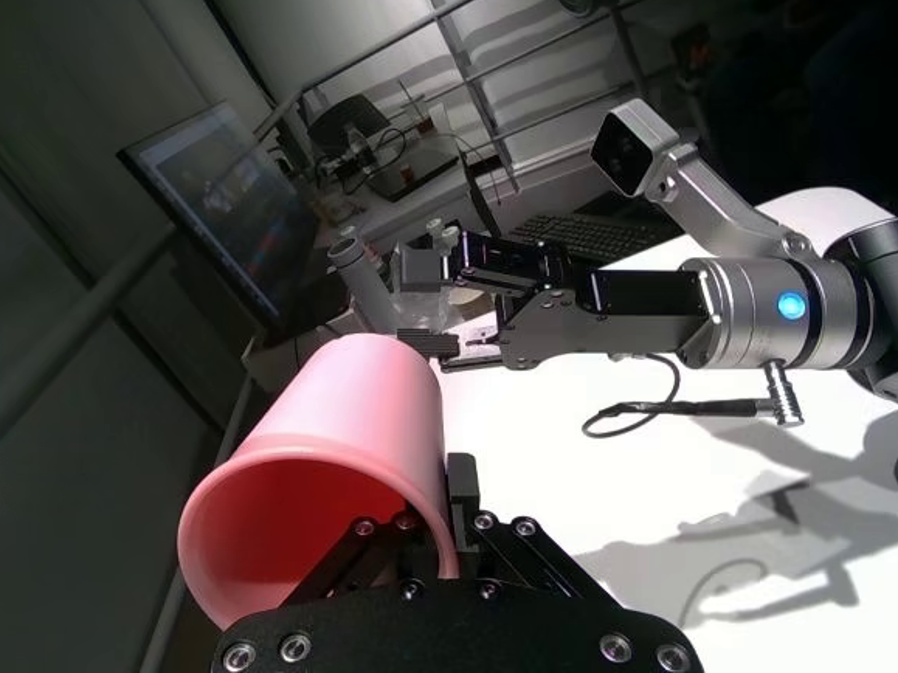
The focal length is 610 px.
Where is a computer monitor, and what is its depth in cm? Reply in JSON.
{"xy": [203, 168], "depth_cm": 107.9}
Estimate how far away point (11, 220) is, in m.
1.146
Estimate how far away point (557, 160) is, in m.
3.239
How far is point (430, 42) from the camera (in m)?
3.048
